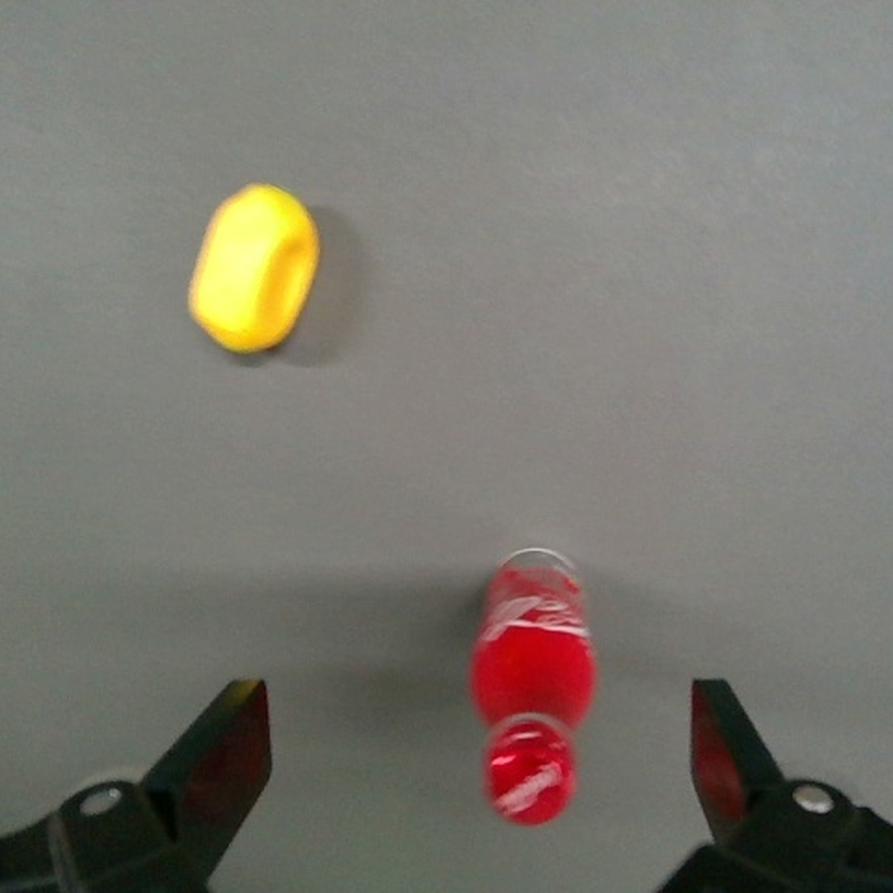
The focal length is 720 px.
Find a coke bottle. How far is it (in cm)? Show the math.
Position in the image: (534, 659)
Edges: (473, 686), (594, 686)
Span in the image = 594 - 473 = 121 px
True span ≈ 4.5 cm
Distance from the camera = focal length * true span / span in the image = 720 * 4.5 / 121 = 26.8 cm
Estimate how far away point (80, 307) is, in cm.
37.7
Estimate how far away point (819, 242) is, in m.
0.370
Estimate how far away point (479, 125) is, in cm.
36.4
